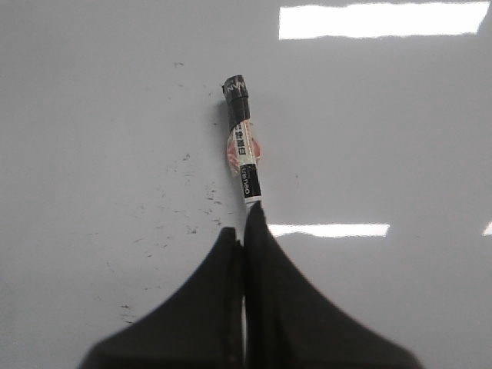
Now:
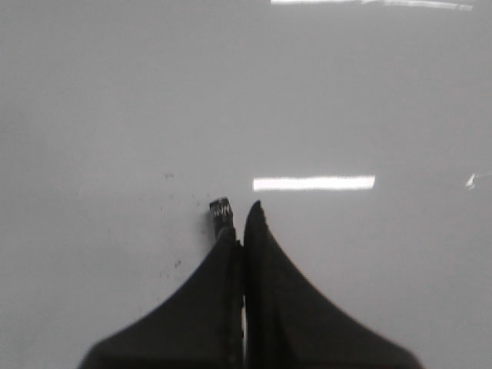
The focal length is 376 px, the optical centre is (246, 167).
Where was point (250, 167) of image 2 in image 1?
[267, 57]
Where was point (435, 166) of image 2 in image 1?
[469, 57]
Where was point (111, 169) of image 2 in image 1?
[116, 57]
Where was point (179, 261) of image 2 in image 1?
[188, 153]
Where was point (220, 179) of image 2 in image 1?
[233, 69]
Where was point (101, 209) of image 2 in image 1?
[104, 97]
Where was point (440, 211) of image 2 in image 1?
[479, 102]
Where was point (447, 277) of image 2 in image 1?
out of view
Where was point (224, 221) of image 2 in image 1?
[239, 96]
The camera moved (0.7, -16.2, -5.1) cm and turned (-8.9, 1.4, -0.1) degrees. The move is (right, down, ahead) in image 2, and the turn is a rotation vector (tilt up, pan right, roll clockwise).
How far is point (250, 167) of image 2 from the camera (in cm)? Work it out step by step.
Match in image 1: (267, 57)
Lens distortion: small
Corrected for the turn = (267, 57) rotated by (8.9, -1.4, 0.1) degrees = (259, -10)
Parallax in y = -10 - 167 = -177 px
Pixels from centre = -10 - 167 = -177 px
Depth = (focal length * move down - pixels from centre * move ahead) / parallax = (376 * (-16.2) - (-177) * (-5.1)) / (-177) = (-6091.2 - 902.7) / (-177) = -6993.9 / (-177) = 39.5 cm
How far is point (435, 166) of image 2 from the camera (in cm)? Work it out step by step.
Match in image 1: (469, 57)
Lens distortion: small
Corrected for the turn = (469, 57) rotated by (8.9, -1.4, 0.1) degrees = (470, -7)
Parallax in y = -7 - 166 = -173 px
Pixels from centre = -7 - 167 = -174 px
Depth = (focal length * move down - pixels from centre * move ahead) / parallax = (376 * (-16.2) - (-174) * (-5.1)) / (-173) = (-6091.2 - 887.4) / (-173) = -6978.6 / (-173) = 40.3 cm
